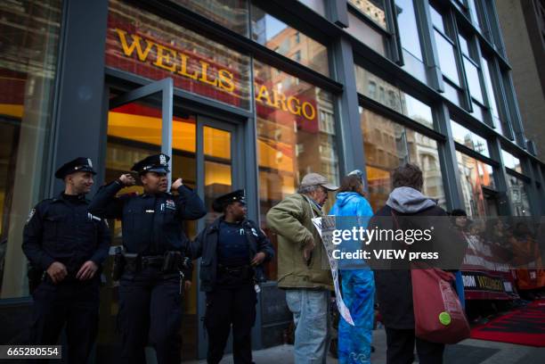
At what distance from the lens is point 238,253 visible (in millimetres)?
3971

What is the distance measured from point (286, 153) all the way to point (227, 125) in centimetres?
153

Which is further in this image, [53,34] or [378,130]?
[378,130]

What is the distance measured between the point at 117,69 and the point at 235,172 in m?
2.22

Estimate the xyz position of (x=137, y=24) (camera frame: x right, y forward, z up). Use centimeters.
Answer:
(-187, 505, 218)

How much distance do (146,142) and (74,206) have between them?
7.57 ft

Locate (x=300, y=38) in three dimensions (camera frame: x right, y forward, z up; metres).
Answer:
(0.60, 7.77, 3.05)

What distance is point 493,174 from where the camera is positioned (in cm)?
1574

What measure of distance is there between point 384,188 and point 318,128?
8.58 feet

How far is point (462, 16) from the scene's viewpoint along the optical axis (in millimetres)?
14750

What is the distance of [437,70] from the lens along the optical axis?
462 inches

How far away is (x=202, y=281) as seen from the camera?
12.7ft

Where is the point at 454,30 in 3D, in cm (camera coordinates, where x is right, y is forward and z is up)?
(701, 1401, 581)

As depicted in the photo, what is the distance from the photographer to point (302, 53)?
7.66 m

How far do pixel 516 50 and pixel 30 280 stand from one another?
30845 mm

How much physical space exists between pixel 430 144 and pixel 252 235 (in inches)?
363

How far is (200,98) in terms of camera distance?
5406mm

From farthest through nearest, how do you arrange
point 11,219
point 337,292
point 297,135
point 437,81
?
point 437,81 > point 297,135 > point 11,219 > point 337,292

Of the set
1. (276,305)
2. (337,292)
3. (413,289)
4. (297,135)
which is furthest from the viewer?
(297,135)

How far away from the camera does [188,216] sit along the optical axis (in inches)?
128

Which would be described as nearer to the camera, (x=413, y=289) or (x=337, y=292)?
(x=413, y=289)

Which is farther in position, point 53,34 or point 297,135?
point 297,135

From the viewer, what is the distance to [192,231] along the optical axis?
7.18 meters
